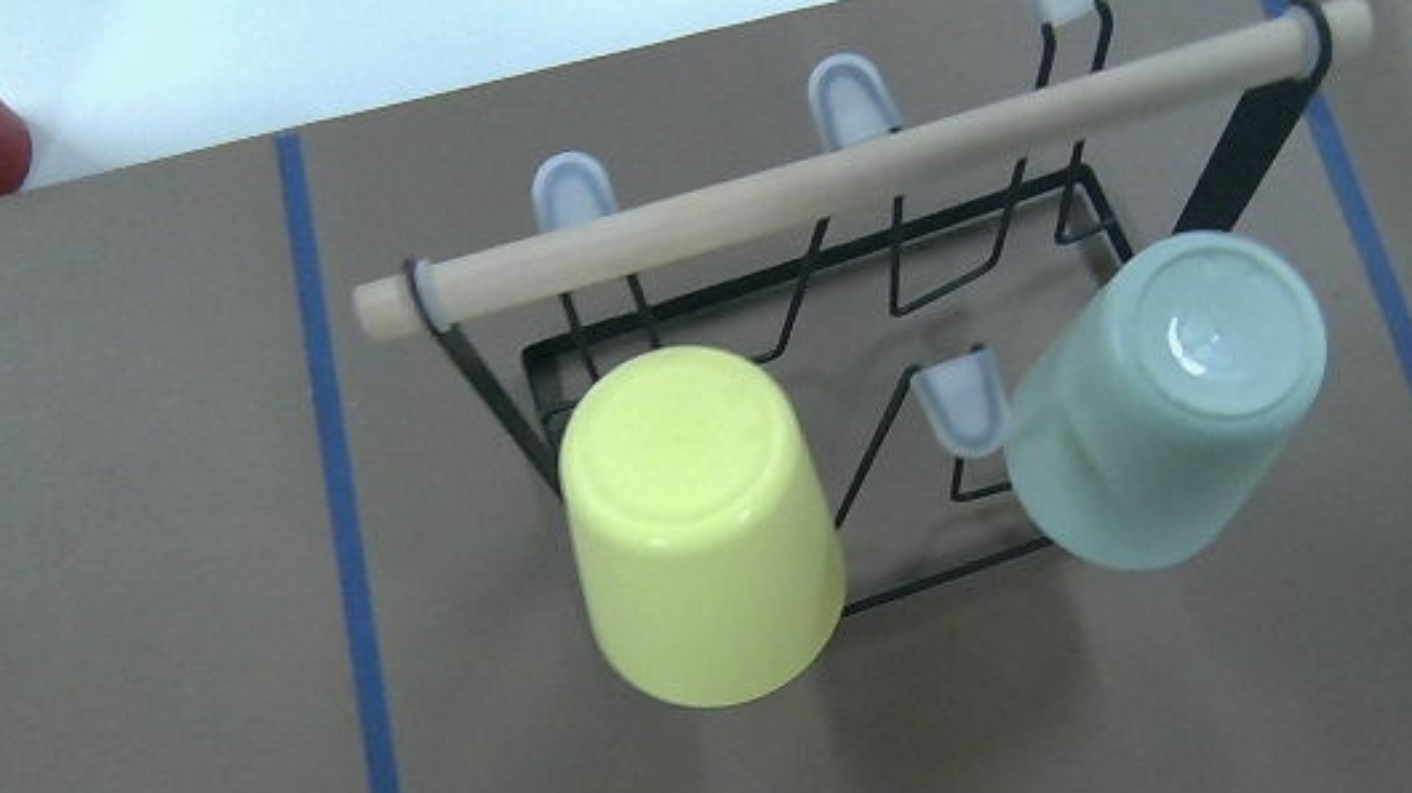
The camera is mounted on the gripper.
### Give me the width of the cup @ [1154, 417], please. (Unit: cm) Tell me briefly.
6.3 centimetres, roughly.

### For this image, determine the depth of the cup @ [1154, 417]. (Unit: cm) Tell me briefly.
Approximately 30.7 centimetres.

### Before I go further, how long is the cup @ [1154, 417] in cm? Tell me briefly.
9.9 centimetres end to end.

